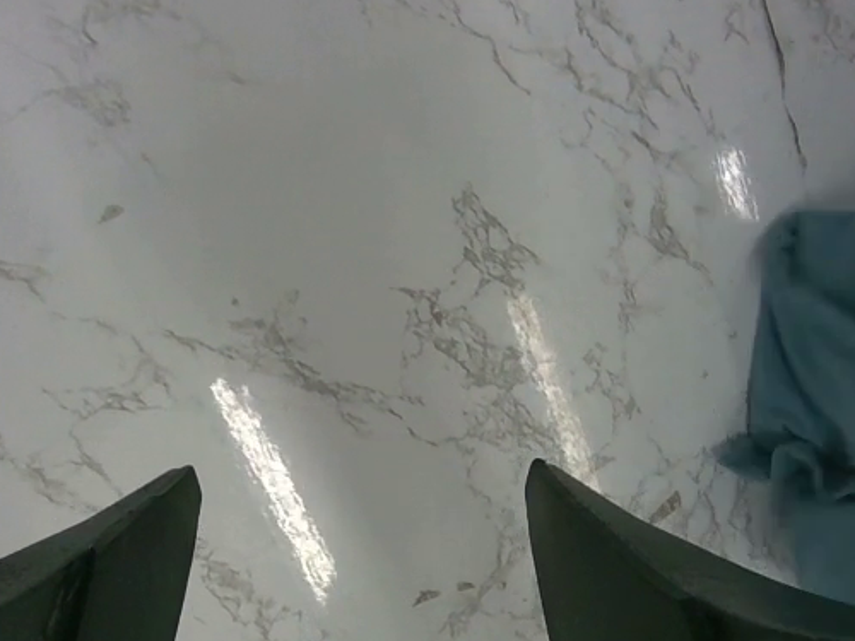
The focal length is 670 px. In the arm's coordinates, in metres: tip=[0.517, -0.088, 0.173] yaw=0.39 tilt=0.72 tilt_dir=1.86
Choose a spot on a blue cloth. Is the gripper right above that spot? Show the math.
Blue cloth: pixel (826, 375)
Spot straight below the gripper: (331, 383)
Error right in the picture ≈ 0.229 m
Error up in the picture ≈ 0.002 m
Picture right, in the arm's axes = (cos(yaw), sin(yaw)) = (cos(0.39), sin(0.39)) = (0.925, 0.380)
Picture up, in the arm's axes = (-sin(yaw), cos(yaw)) = (-0.380, 0.925)
Move = error right × picture right + error up × picture up = 0.229 × (0.925, 0.380) + 0.002 × (-0.380, 0.925) = (0.211, 0.089) m
New position = tip + move = (0.517, -0.088) + (0.211, 0.089) = (0.728, 0.001) m
Length of the move = √(0.211² + 0.089²) = 0.229 m
Lined up (within 0.02 m)? 0.229 ≥ 0.02, so no
